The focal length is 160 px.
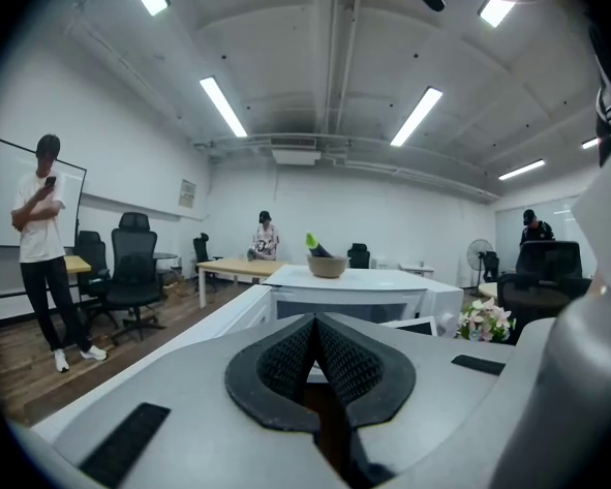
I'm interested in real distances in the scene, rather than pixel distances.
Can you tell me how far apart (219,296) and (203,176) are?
2.98 m

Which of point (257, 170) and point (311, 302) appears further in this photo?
point (257, 170)

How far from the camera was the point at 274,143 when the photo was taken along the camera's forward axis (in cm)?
275.6

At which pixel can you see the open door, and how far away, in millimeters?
[217,324], 152 millimeters

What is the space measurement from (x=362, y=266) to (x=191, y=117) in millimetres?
4667

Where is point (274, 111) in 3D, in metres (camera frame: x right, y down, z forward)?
(-0.614, -2.579, 2.424)

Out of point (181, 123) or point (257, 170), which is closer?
point (181, 123)

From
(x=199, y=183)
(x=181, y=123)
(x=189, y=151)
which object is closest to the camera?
(x=181, y=123)

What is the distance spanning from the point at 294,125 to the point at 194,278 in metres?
4.27

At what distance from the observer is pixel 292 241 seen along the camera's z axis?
358.5cm

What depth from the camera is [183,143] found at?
8.199 ft

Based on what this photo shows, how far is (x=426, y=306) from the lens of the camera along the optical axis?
0.31 m

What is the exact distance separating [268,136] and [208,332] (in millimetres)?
3815

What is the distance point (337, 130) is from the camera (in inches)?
113.76

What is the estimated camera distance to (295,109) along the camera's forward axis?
2375 mm

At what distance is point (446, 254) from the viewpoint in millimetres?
3417

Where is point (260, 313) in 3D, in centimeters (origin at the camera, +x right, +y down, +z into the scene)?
(-7.6, 11.6, 24.4)

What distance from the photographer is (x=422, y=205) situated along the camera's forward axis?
3.44 meters
